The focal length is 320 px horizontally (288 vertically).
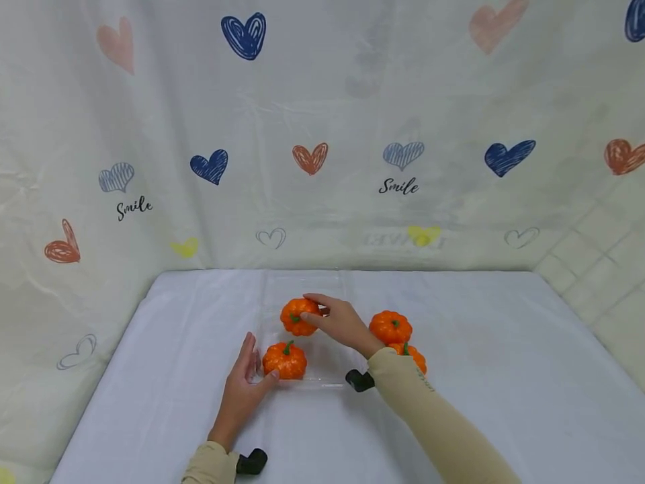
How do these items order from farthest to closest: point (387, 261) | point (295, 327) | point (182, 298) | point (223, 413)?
point (387, 261) > point (182, 298) > point (295, 327) > point (223, 413)

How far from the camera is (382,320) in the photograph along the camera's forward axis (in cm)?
67.9

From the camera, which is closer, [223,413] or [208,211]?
[223,413]

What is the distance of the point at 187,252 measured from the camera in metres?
0.784

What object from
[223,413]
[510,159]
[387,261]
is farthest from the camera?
[387,261]

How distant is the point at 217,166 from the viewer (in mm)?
655

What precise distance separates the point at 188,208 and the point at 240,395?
45.0 cm

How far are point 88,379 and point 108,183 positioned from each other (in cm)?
43.8

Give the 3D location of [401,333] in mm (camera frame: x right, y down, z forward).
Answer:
(156, 203, 650)

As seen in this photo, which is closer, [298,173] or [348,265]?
[298,173]

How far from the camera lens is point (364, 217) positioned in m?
0.801

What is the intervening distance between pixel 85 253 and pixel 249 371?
1.203 ft

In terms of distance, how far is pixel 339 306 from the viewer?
56.5cm

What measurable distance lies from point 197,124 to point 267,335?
50.1cm

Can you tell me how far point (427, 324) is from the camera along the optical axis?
0.730 m

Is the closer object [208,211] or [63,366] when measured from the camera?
[63,366]

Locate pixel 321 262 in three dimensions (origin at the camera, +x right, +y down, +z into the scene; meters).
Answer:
(-0.005, 0.065, 0.894)

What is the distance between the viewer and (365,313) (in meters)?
0.760

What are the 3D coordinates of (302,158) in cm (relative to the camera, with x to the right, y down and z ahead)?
(-4.3, -19.8, 67.2)

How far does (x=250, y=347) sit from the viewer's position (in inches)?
23.00

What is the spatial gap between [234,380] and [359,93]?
0.624 meters

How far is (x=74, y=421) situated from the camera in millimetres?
554

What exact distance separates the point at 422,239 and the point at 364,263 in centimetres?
16.6
